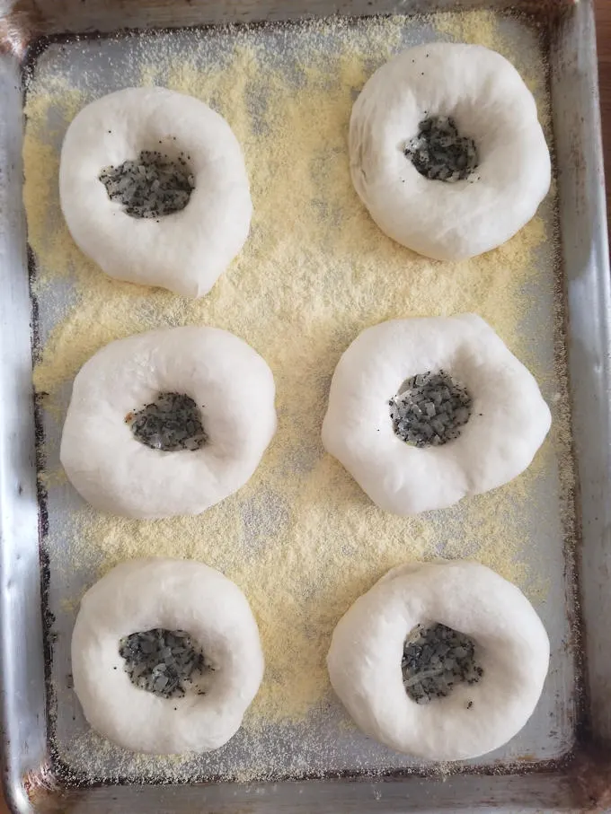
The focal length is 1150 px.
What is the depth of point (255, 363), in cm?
60.9
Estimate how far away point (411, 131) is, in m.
0.615
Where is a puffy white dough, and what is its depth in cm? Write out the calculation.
Pixel: (456, 459)
Edges: (324, 418), (547, 407)
Span in the image = √((547 - 324)² + (418 - 407)²) = 223 px
Real span ≈ 11.7 cm
Depth = focal length · real span / span in the image = 1150 · 11.7 / 223 = 60.3 cm
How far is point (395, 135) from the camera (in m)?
0.608
